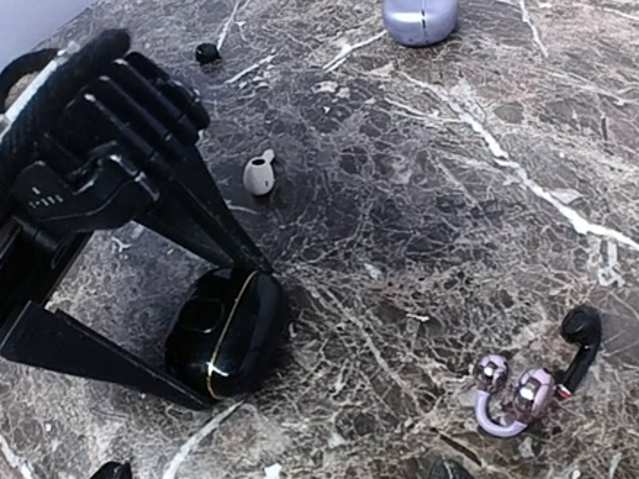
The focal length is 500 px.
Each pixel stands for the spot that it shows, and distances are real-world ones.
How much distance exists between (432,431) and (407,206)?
0.327 feet

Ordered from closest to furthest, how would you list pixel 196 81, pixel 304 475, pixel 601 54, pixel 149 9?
1. pixel 304 475
2. pixel 601 54
3. pixel 196 81
4. pixel 149 9

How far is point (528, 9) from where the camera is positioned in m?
0.288

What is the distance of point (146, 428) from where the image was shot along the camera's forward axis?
186 mm

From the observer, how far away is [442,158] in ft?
0.756

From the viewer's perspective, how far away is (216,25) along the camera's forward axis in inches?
15.58

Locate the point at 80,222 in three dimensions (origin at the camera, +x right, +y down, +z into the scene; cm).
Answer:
(-5.1, -0.4, 10.0)

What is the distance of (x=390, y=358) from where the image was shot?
0.585 feet

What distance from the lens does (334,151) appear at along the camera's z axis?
0.832 ft

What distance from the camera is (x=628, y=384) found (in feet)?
0.475

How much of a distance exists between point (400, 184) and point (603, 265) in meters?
0.097

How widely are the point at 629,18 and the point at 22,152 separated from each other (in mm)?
334

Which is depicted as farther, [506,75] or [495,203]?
[506,75]

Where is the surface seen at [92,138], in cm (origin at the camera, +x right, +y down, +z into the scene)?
(-4.3, -2.0, 8.8)

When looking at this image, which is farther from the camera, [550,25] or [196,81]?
[196,81]

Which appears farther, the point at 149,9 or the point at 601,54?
the point at 149,9

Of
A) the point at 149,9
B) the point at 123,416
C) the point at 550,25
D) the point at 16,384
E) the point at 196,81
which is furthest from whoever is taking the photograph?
the point at 149,9

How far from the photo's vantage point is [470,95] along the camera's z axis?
252 mm

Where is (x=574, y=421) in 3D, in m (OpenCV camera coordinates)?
(0.085, 0.060, 0.144)

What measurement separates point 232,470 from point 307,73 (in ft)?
0.775

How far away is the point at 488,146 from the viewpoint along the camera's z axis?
0.226m

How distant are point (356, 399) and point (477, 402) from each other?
4.3 cm

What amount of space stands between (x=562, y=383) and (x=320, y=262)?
0.111 m
